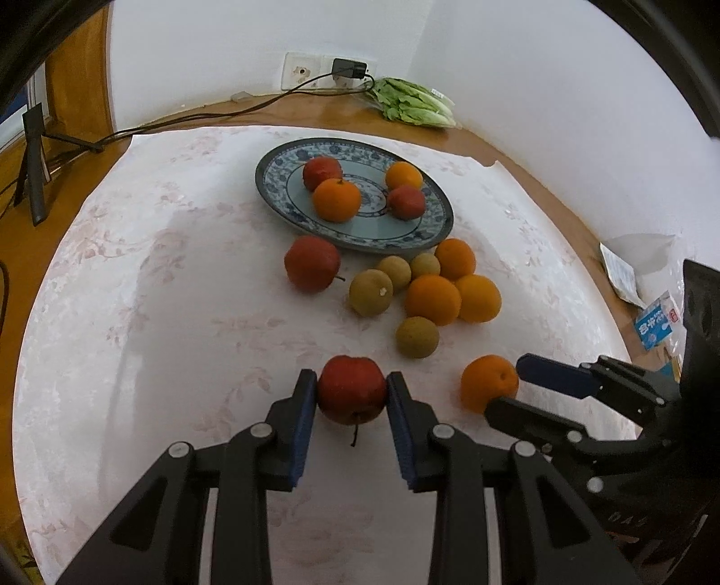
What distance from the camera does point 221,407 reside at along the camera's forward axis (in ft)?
0.387

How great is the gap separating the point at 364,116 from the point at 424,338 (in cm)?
44.3

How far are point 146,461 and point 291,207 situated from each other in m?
0.192

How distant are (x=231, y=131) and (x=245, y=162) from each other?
0.321 feet

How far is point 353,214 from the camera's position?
195 mm

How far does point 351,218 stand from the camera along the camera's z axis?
0.198m

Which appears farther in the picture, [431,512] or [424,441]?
[431,512]

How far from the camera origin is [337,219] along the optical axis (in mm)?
194

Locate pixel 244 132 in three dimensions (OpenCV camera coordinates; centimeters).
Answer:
(-13.0, -21.6, 27.5)

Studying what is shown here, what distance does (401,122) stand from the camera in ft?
1.434

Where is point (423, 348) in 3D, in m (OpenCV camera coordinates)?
(0.041, 0.022, 0.148)

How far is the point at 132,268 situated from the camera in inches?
5.63

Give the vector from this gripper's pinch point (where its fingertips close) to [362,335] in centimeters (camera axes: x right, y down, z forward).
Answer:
(0.8, -1.9, 3.0)

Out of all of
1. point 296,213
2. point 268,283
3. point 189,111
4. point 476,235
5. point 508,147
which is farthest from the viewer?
point 508,147

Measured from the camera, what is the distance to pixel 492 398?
0.417 feet

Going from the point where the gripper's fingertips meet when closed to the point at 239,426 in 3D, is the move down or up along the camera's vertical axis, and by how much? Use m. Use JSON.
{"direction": "down", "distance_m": 0.022}

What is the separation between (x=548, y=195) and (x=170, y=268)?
0.709 metres

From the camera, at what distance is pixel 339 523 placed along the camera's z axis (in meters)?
0.100

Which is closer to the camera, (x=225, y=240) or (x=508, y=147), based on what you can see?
(x=225, y=240)

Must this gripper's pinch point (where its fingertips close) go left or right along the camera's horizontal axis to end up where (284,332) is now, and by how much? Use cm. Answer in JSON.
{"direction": "left", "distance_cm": 3.5}

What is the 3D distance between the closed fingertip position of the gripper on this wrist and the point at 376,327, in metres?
0.045

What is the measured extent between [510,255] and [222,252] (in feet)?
0.884

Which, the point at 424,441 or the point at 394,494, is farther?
the point at 394,494

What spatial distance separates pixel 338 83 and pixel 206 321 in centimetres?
62.3

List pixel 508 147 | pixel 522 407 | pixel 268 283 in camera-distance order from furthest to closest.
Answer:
pixel 508 147
pixel 268 283
pixel 522 407

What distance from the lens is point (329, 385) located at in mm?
107

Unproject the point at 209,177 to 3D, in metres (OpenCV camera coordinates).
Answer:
(-0.127, -0.118, 0.209)
